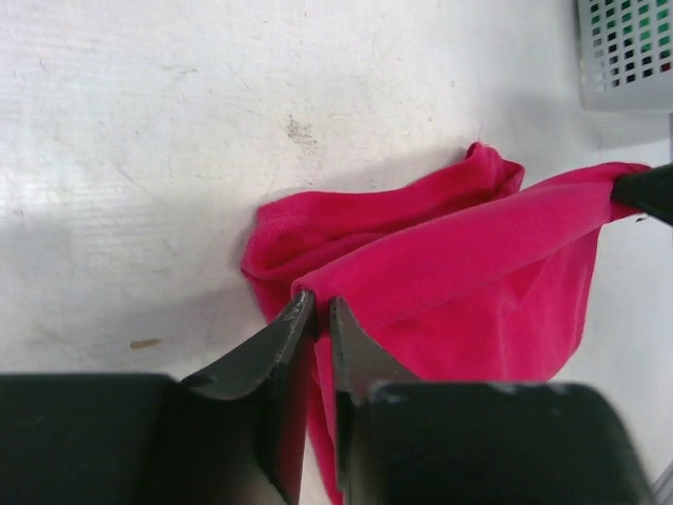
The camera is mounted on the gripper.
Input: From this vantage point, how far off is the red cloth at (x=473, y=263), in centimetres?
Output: 19.1 cm.
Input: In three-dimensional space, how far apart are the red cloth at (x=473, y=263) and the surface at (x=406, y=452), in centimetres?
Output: 17.2 cm.
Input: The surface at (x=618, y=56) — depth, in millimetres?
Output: 371 mm.
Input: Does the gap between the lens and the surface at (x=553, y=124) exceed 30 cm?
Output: Yep.
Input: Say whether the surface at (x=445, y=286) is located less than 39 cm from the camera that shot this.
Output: Yep.
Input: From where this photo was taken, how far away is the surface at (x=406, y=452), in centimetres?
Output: 3.0 cm.
